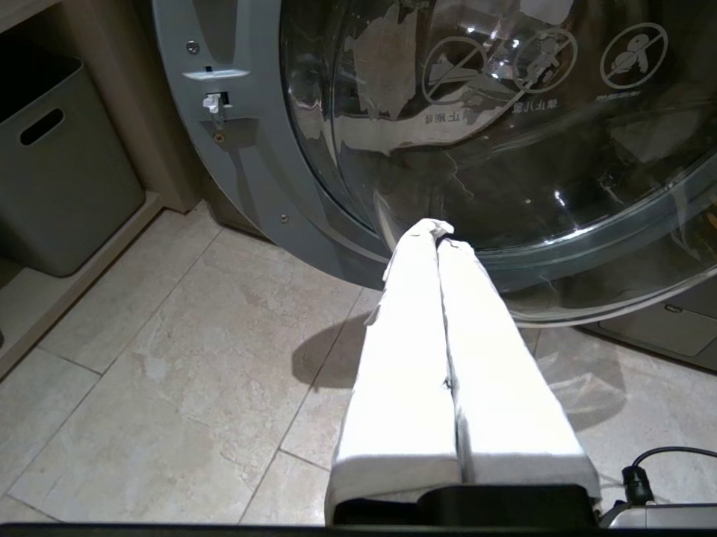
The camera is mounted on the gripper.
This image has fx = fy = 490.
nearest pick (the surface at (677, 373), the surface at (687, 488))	The surface at (687, 488)
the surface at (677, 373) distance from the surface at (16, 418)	1.140 m
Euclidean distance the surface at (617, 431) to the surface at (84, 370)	0.924 m
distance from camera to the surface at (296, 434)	0.796 m
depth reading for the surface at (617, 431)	0.764 m
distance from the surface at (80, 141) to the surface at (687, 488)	1.144 m
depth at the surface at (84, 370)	0.891 m
